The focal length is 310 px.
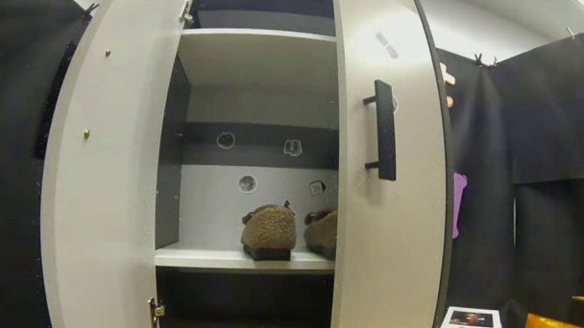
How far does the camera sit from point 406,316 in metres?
0.359

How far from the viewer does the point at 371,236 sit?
1.097 feet

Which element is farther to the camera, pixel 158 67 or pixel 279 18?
pixel 279 18

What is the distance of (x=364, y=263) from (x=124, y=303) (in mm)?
297

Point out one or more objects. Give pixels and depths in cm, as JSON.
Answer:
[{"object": "black handle", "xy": [382, 129], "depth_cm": 36.0}]

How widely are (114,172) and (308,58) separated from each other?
48.2 cm

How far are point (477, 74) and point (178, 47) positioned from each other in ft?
4.290

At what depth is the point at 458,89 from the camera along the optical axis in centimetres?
119.7

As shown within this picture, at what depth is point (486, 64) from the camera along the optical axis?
4.219ft

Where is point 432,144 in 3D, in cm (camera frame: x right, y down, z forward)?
(21.9, -4.6, 45.1)

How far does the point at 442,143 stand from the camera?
1.547 ft

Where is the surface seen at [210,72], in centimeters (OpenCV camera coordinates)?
(-18.4, -25.6, 68.7)

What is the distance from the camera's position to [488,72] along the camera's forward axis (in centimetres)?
124.7

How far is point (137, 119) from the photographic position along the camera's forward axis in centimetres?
37.4

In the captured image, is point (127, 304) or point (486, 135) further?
point (486, 135)

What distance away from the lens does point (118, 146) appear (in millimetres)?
318

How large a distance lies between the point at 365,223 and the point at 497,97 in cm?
134.3

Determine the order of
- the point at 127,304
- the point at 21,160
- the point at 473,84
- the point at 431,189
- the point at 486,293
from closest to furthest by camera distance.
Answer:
the point at 127,304 < the point at 431,189 < the point at 21,160 < the point at 486,293 < the point at 473,84
